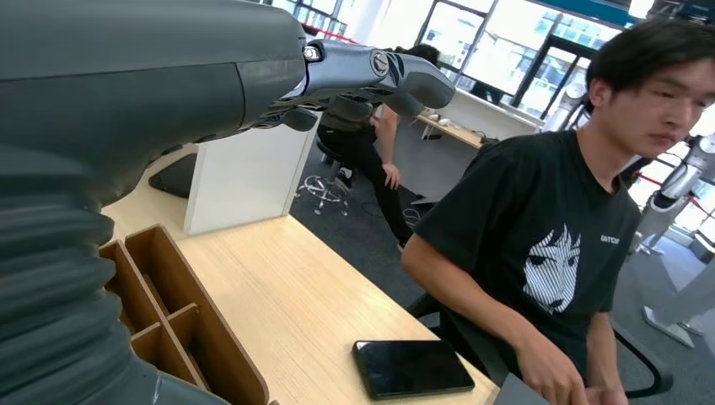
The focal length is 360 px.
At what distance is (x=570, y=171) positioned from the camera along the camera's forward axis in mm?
644

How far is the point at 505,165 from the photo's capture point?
0.631 metres

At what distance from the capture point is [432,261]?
658 millimetres

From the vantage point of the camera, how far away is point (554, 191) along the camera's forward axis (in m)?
0.628

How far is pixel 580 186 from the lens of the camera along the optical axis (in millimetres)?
645

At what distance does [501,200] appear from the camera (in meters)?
0.632

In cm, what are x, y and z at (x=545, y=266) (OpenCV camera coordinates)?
(34.0, 11.0, 65.8)

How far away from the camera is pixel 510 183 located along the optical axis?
2.055ft

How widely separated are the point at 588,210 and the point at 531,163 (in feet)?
0.463

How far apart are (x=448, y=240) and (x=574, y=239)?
23.0cm

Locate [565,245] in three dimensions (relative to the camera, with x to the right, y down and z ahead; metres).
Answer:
(0.370, 0.070, 0.649)

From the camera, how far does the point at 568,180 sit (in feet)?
2.103

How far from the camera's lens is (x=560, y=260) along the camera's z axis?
656 millimetres

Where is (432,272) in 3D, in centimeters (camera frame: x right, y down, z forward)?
(13.2, 12.1, 65.7)
